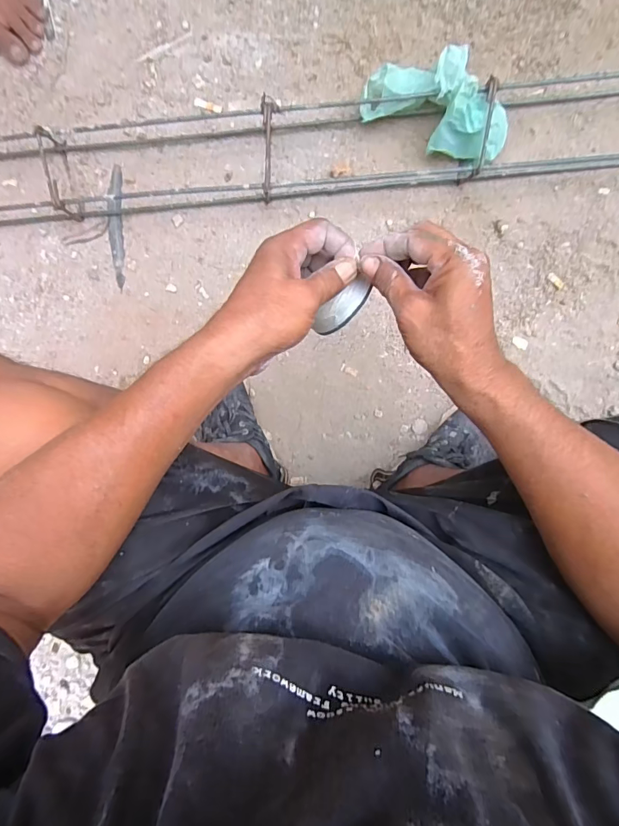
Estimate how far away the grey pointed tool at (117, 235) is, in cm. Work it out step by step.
Edges: (114, 164), (119, 289)
Physical size parallel to the image plane ~ 19.7 cm
Size in pixels = sqrt((119 - 114)**2 + (289 - 164)**2) = 125 px
Focal length ~ 440 px
Distance = focal length * physical size / size in pixels = 440 * 19.7 / 125 = 69.3 cm
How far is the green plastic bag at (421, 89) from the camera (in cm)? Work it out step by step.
Edges: (359, 111), (506, 111)
Physical size parallel to the image plane ~ 20.2 cm
Size in pixels = 506 - 359 = 147 px
Distance = focal length * physical size / size in pixels = 440 * 20.2 / 147 = 60.5 cm
